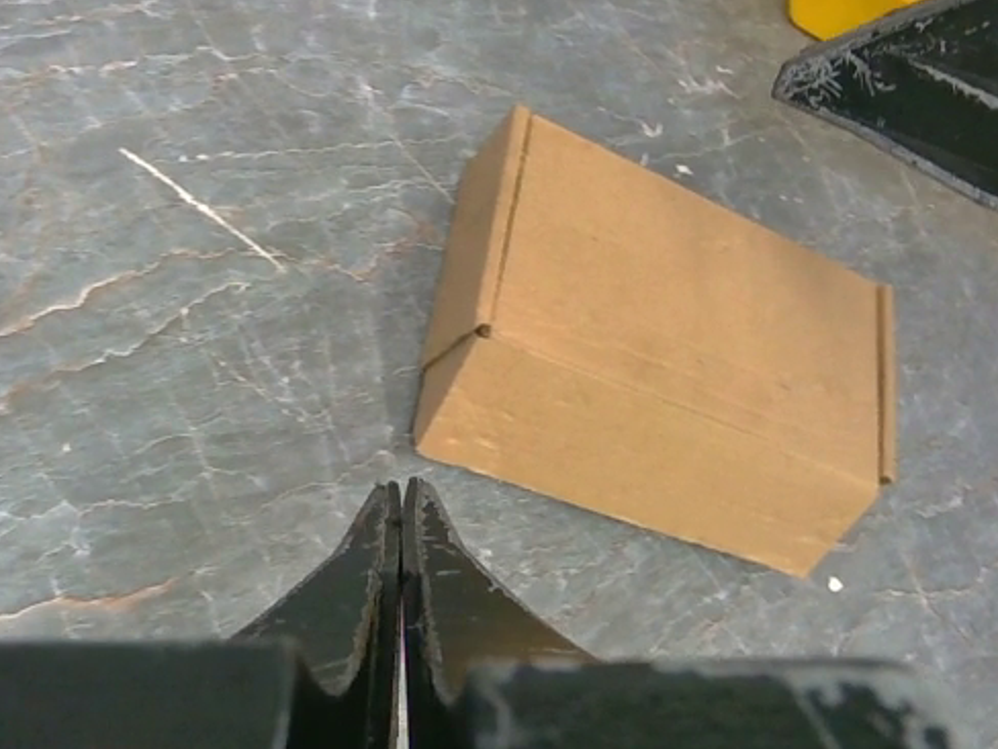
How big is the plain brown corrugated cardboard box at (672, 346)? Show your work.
Real size ≈ 18.6 cm
Endpoints: (443, 272), (892, 418)
Apparent size = √((892 - 443)² + (418 - 272)²) = 472 px
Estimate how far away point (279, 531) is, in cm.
26.5
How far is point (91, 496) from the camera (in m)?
0.245
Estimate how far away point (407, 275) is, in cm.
30.9
